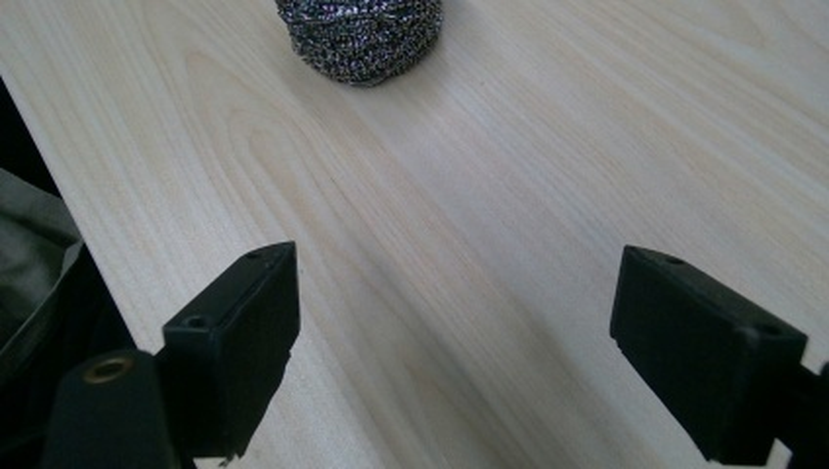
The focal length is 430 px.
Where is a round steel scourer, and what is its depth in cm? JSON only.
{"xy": [360, 40], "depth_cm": 13.9}
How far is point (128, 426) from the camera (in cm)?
5.0
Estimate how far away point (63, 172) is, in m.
0.162
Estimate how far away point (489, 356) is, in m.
0.130
